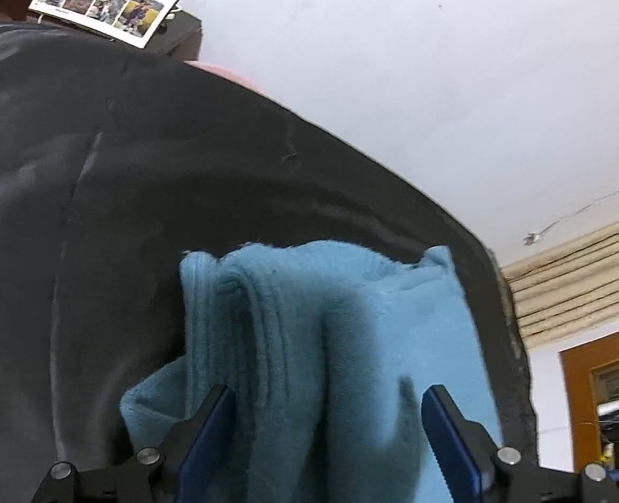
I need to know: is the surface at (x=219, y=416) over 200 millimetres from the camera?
No
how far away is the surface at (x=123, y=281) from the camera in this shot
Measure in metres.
0.136
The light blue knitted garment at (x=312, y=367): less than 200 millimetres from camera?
Yes
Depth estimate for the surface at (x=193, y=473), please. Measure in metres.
0.068
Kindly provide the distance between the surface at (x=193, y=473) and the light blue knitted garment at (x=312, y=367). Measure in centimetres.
5.9
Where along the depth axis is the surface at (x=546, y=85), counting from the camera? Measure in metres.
0.638
